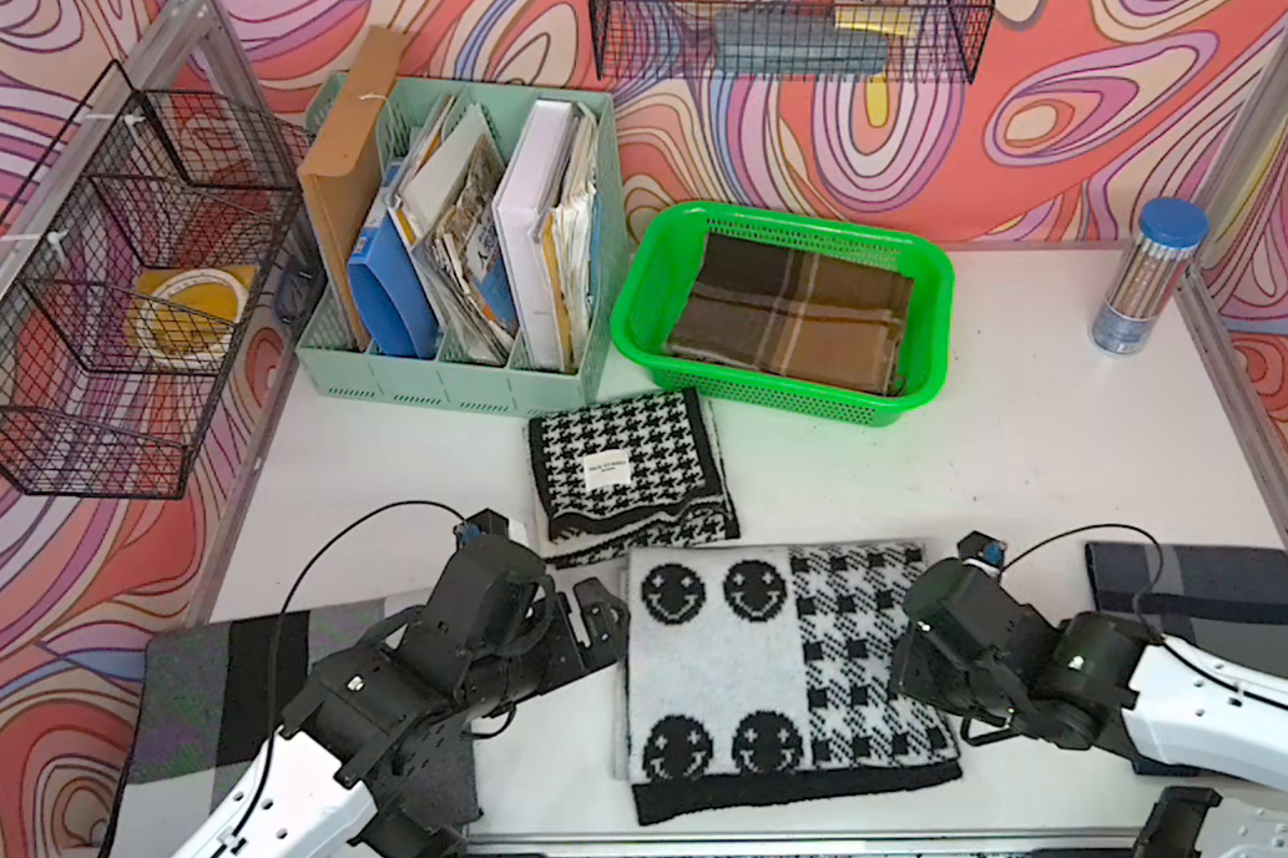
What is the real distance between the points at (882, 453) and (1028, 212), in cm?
43.0
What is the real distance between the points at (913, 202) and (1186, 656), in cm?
75.1
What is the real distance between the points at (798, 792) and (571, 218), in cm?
56.5
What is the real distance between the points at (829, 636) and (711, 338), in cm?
36.1
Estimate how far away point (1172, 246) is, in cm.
97.5
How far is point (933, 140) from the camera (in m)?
1.15
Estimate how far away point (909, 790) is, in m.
0.79
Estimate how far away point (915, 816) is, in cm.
79.3
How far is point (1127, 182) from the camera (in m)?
1.20
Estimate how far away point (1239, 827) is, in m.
0.62
